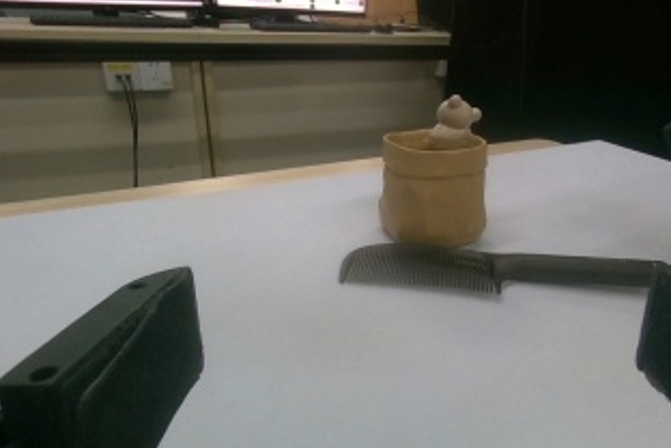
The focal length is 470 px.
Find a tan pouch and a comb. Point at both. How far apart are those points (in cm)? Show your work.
Tan pouch: at (431, 203), depth ≈ 33.6 cm
Comb: at (390, 263), depth ≈ 32.9 cm
Offset in the image plane ≈ 5.2 cm
Depth offset = 33.6 - 32.9 = 0.7 cm
Total distance = sqrt(offset in the image plane^2 + depth offset^2) = sqrt(5.2^2 + 0.7^2) = 5.2 cm
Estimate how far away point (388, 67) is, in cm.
165.5
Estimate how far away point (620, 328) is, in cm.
28.0
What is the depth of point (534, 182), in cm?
50.8
